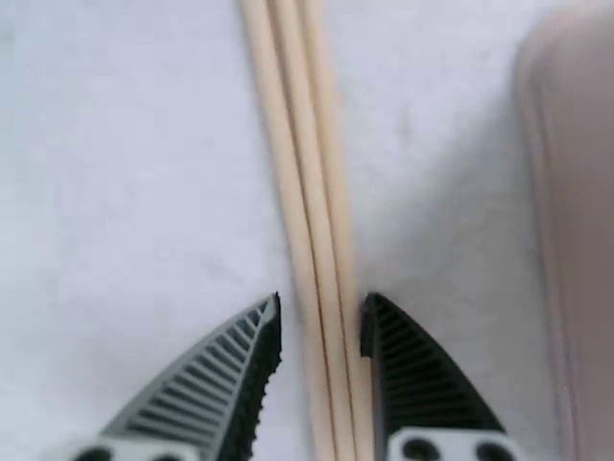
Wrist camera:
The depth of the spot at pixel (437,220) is 12 cm.
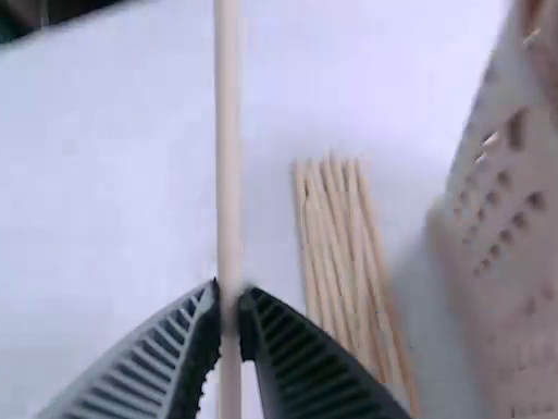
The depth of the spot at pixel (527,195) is 16 cm.
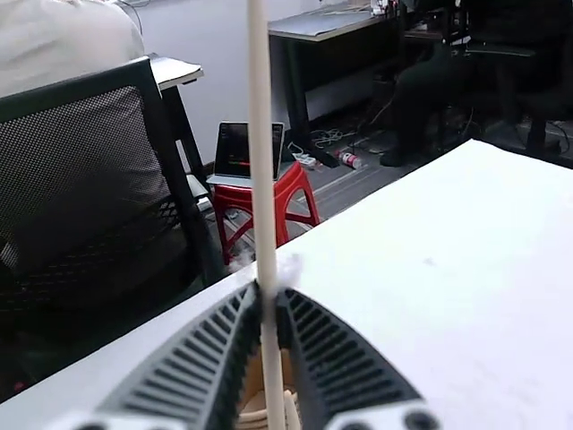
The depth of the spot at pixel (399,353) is 40 cm.
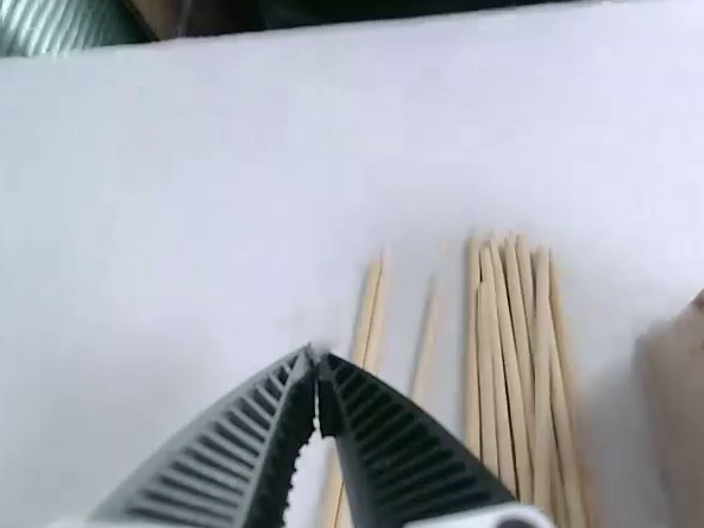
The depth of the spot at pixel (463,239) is 27 cm.
